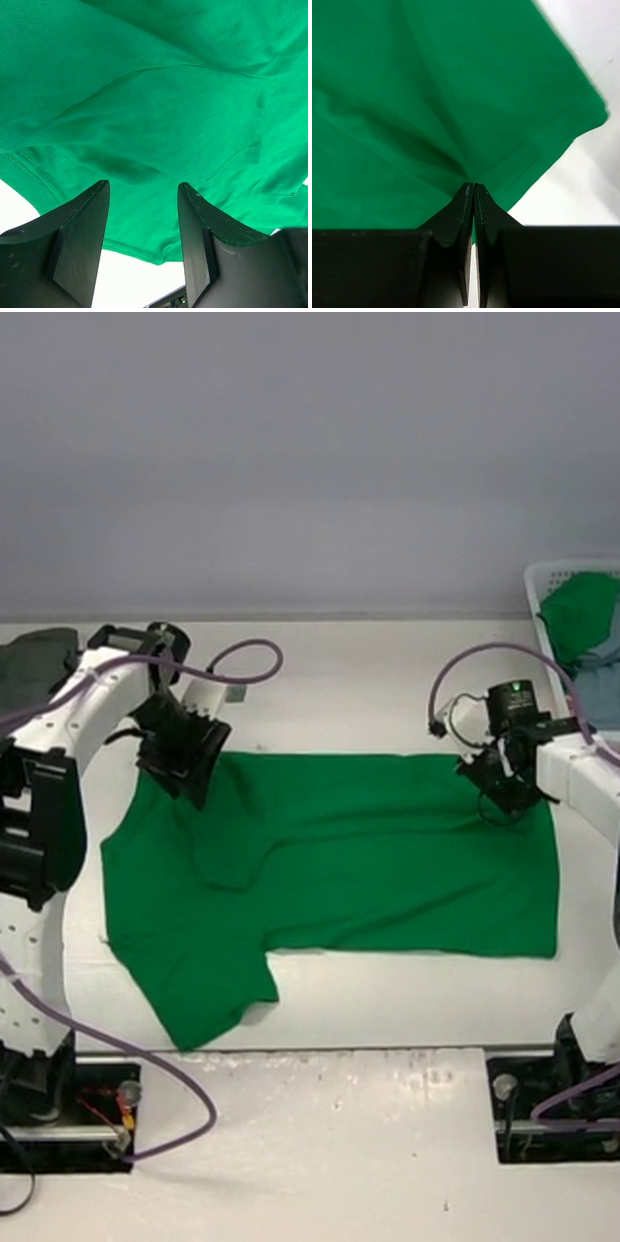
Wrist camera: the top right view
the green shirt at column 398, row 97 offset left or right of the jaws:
45 millimetres to the left.
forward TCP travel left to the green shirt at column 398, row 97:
42 millimetres.
